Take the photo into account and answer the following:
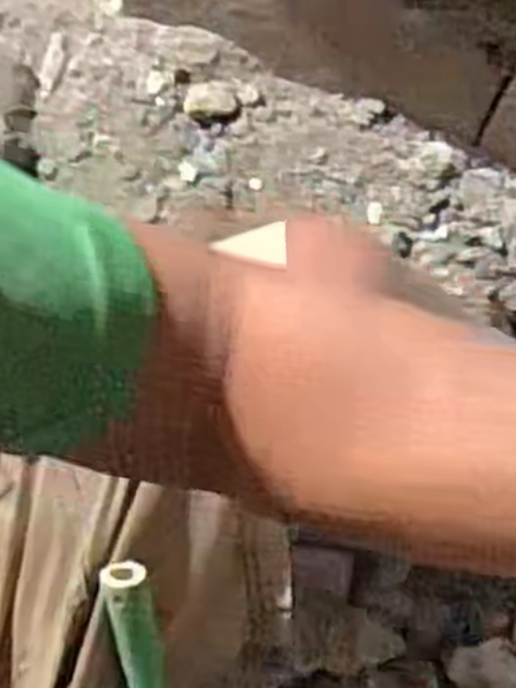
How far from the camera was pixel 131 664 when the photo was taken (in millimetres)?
535

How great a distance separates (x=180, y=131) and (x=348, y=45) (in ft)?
0.467

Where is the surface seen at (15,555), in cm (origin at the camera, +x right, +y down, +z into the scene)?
(-11.8, 10.3, 52.4)

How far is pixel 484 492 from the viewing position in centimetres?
32.5

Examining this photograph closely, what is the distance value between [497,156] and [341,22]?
147 millimetres

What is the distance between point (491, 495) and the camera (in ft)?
1.064

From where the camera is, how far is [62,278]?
0.305 m

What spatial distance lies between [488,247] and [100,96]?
0.310m

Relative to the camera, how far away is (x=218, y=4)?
72.8 centimetres

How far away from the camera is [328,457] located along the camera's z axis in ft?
1.112

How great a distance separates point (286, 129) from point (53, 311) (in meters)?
0.489

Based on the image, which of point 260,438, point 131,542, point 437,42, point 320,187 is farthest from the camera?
point 320,187

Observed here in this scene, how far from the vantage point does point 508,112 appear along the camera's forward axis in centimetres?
69.7

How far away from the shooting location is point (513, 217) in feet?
2.435

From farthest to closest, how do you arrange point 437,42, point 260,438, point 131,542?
point 437,42, point 131,542, point 260,438

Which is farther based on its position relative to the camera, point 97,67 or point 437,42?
point 97,67

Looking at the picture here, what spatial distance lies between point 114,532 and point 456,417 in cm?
24.4

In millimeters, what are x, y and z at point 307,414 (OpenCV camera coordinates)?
(15, 22, 339)

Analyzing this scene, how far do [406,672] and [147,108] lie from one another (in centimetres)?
43.4

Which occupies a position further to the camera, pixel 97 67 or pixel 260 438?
pixel 97 67

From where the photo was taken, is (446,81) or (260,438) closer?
(260,438)

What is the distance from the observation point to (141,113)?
783mm

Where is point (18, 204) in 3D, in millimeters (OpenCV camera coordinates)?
(-71, -41, 313)
